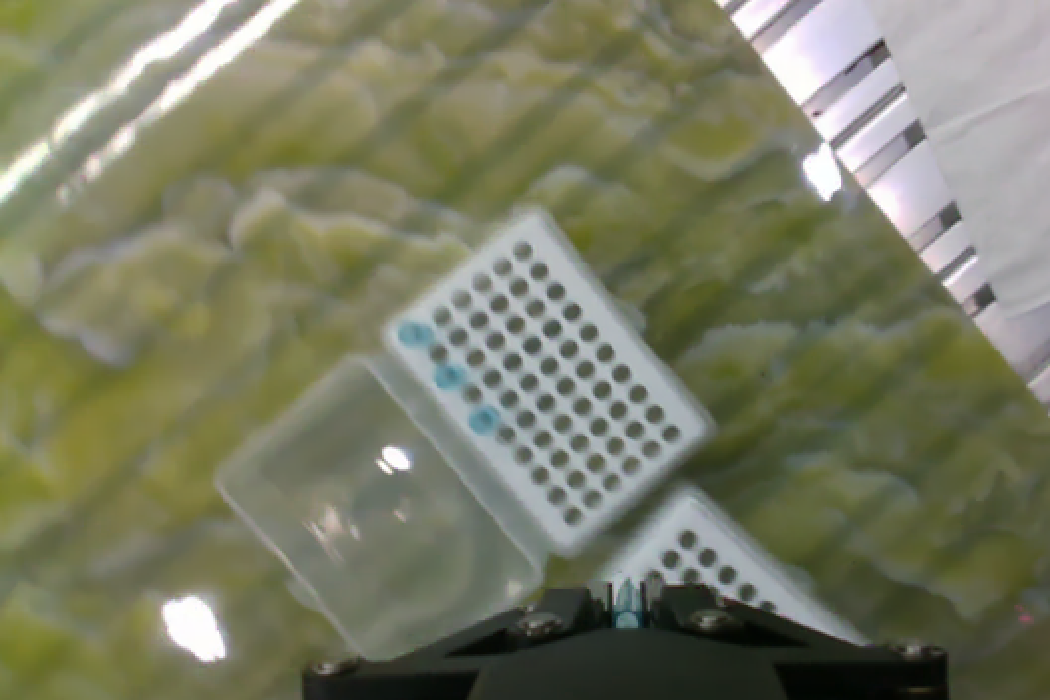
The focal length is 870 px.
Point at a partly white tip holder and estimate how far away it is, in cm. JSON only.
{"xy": [458, 458], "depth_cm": 36.1}
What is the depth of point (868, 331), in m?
0.40
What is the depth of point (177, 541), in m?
0.40
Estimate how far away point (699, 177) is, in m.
0.39
